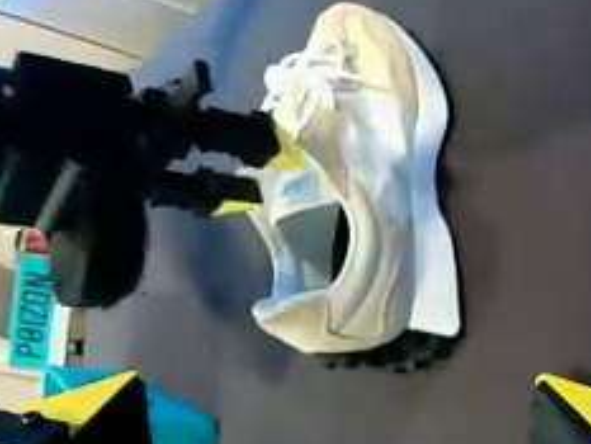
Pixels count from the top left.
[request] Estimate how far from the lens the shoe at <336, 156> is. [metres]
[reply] It's roughly 0.317 m from the lens.
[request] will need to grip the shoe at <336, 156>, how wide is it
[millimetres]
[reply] Probably around 114 mm.
